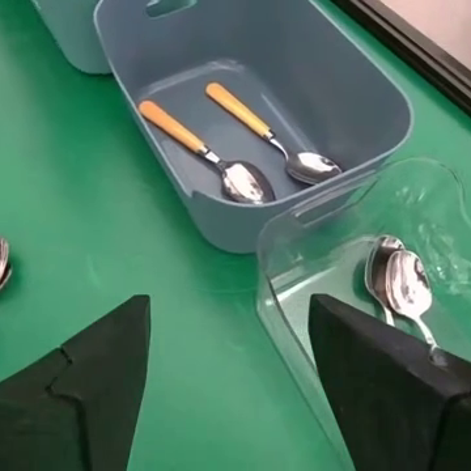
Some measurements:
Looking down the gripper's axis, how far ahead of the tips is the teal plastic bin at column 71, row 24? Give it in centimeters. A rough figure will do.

Around 38 cm forward.

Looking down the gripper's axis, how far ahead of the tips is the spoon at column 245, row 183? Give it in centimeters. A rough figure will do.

Around 32 cm forward.

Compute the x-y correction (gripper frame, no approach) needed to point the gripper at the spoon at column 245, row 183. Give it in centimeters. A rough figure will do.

Move the gripper 5 cm right and 4 cm down.

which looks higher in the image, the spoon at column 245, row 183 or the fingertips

The spoon at column 245, row 183 is higher in the image.

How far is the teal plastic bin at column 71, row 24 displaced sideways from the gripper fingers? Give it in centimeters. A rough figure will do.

Approximately 13 cm left.

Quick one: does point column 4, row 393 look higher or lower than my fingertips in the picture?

Point column 4, row 393 is lower in the picture.

